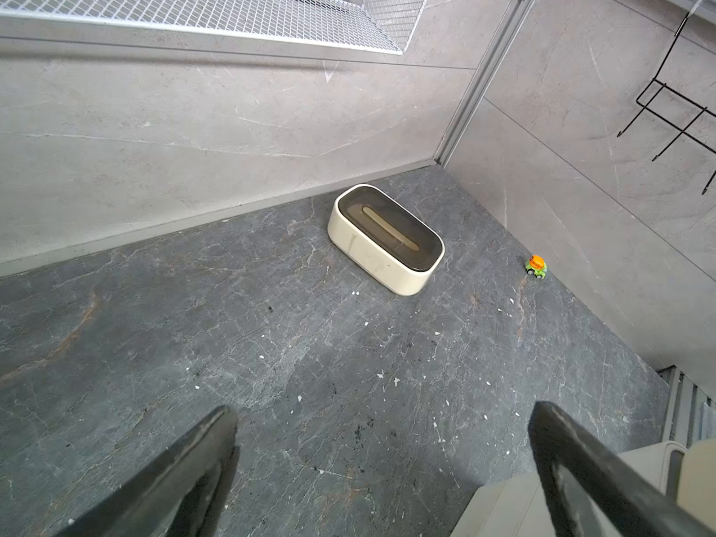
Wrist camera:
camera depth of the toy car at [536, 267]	64.0 cm
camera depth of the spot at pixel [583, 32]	53.7 cm
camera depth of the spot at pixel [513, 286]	61.7 cm
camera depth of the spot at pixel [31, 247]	40.5 cm
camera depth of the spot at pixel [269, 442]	35.1 cm
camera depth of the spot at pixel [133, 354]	36.8 cm
